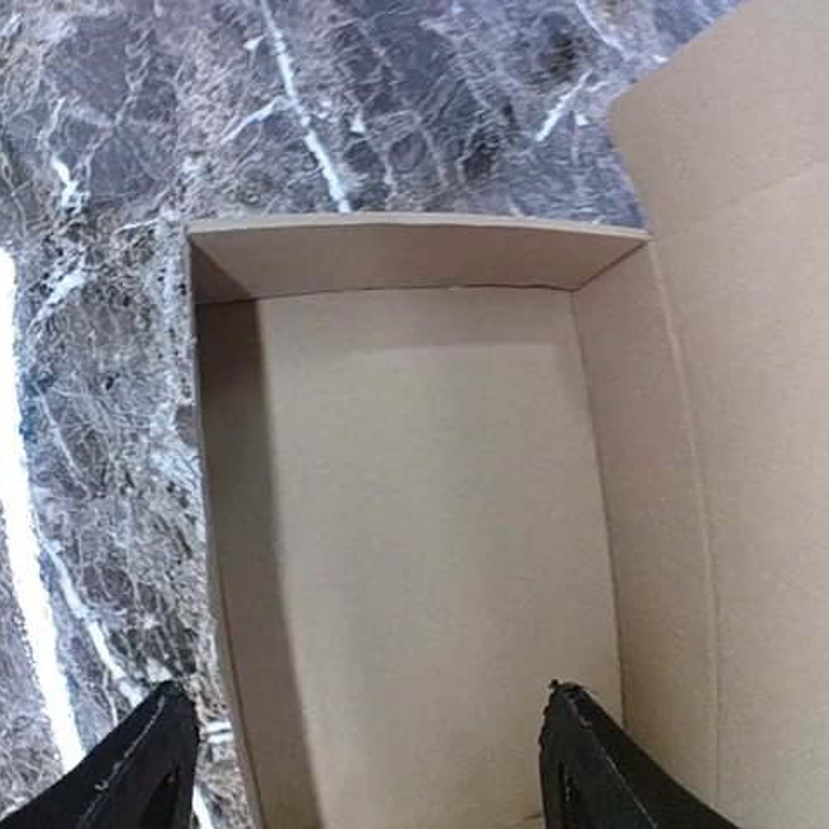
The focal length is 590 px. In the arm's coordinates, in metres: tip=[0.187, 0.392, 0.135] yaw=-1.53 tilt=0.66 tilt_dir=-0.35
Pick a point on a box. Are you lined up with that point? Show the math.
Box: at (517, 453)
Where the gripper would land if it went straight down: (275, 602)
Gap right in the image ≈ 0.104 m
Gap up in the image ≈ 0.060 m
Image right, in the arm's axes = (cos(yaw), sin(yaw)) = (cos(-1.53), sin(-1.53)) = (0.041, -0.999)
Image up, in the arm's axes = (-sin(yaw), cos(yaw)) = (0.999, 0.041)
Move = gap right · image right + gap up · image up = 0.104 · (0.041, -0.999) + 0.060 · (0.999, 0.041) = (0.064, -0.101) m
Goal = tip + move = (0.187, 0.392) + (0.064, -0.101) = (0.251, 0.291) m
Length of the move = √(0.064² + (-0.101)²) = 0.120 m
Lined up (within 0.02 m)? 0.120 ≥ 0.02, so no
